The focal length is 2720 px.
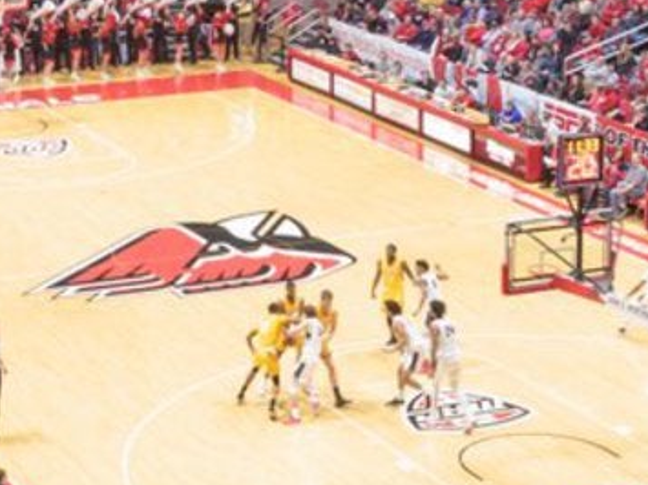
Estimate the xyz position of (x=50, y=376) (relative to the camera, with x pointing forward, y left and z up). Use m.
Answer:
(29.23, 2.96, -1.45)

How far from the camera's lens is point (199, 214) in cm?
3683

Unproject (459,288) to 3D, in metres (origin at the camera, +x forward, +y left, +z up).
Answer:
(32.96, -1.62, -0.56)

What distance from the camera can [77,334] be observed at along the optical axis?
30.9m

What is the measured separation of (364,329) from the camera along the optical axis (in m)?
30.9

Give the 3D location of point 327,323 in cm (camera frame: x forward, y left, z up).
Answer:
(2757, -3, -82)

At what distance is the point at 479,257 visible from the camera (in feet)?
113

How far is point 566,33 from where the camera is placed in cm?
4248

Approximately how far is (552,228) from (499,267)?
2.76 ft

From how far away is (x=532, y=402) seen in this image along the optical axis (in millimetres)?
28243

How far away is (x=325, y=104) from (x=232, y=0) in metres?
5.11

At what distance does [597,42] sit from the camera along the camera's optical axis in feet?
139

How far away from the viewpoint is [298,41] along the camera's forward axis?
47.6 metres

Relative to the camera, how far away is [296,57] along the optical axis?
152 ft

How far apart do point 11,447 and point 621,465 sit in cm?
598

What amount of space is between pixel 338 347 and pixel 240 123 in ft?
44.8

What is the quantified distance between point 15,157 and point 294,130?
4.64 metres
